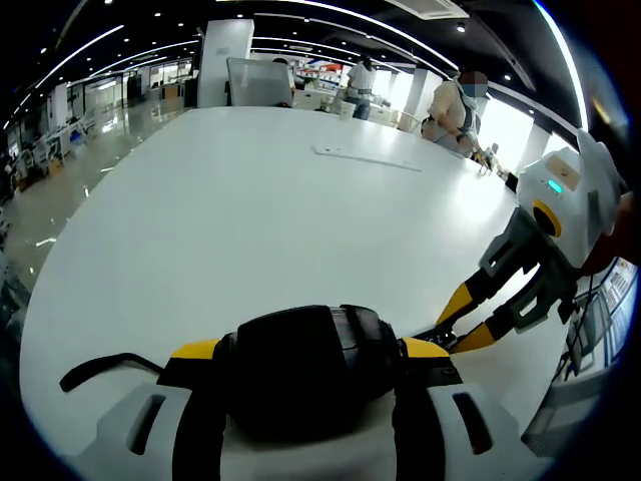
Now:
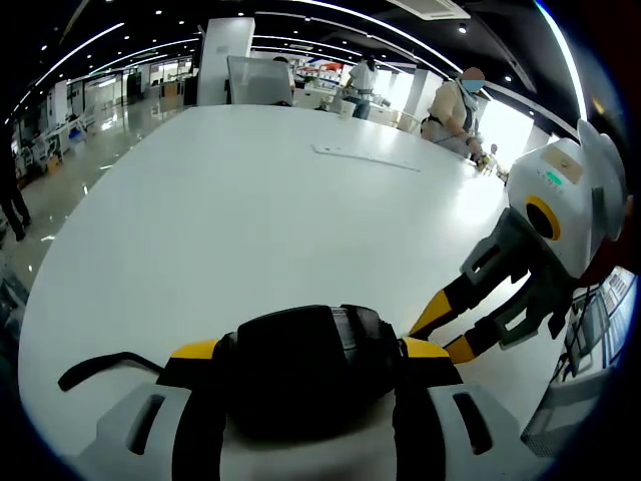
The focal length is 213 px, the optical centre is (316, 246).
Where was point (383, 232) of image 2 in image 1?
[383, 233]
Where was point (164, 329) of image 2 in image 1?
[165, 330]
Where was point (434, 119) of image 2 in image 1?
[433, 119]
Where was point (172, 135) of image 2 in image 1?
[173, 137]
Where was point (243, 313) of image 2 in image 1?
[243, 313]
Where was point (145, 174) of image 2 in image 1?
[146, 176]
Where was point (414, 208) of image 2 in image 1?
[414, 209]
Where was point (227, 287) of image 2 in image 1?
[228, 288]
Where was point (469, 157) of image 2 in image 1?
[469, 157]
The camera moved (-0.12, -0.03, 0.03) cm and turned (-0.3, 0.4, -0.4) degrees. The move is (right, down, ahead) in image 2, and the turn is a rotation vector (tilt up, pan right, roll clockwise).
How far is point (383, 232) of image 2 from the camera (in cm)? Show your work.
In image 1: (383, 233)
Lens distortion: small
Without the rotation = (383, 233) rotated by (0.3, -0.4, 0.4) degrees = (381, 232)
Shift in x = 381 - 383 = -2 px, too small to triangulate
Depth: about 27.1 cm
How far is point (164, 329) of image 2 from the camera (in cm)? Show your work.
In image 1: (165, 330)
Lens distortion: too large to triangulate
Depth: about 12.7 cm
